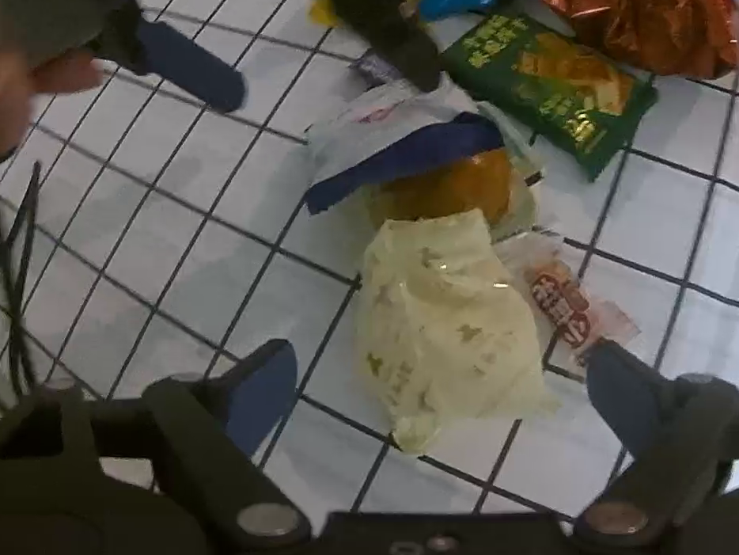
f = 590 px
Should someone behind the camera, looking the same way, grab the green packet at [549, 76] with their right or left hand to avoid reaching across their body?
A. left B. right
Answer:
B
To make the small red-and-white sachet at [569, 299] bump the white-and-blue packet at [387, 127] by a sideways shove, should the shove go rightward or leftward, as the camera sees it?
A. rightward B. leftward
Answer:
B
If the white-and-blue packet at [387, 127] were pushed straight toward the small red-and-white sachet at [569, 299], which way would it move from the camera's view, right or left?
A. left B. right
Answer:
B
